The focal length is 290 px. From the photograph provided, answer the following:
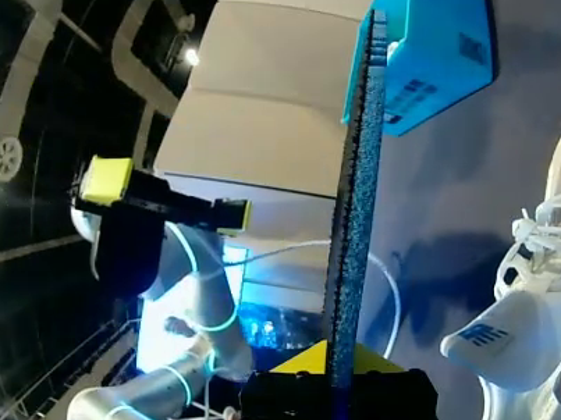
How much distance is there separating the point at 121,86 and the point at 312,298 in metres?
4.644

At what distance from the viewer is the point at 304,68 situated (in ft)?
6.326

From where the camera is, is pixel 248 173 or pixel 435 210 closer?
pixel 435 210

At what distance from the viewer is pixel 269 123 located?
6.250ft

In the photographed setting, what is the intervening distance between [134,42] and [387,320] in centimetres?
568.1

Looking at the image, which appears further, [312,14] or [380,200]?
[312,14]

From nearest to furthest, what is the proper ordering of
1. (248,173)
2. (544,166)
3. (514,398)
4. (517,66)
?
(514,398)
(544,166)
(517,66)
(248,173)

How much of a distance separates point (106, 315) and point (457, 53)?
6010 millimetres

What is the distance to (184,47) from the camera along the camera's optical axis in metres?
4.944

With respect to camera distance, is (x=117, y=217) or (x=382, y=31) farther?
(x=117, y=217)

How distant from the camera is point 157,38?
4.557 m

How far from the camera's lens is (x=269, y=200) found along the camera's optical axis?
1839 millimetres

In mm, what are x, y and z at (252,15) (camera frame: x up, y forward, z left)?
(1514, 1933, 295)

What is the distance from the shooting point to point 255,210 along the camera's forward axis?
187.9 centimetres

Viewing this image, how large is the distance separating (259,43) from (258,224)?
4.354ft

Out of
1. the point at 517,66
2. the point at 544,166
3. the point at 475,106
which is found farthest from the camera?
the point at 475,106

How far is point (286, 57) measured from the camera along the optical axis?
6.330 ft

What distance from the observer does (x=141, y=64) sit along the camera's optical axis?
181.30 inches

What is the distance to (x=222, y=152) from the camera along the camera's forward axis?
183.2 centimetres

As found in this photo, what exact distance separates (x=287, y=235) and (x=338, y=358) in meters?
1.894

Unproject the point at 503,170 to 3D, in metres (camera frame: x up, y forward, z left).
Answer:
(0.054, 0.271, -0.258)

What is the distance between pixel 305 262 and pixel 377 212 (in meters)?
1.384

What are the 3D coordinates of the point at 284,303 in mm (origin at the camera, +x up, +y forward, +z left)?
(-727, 2205, -18)
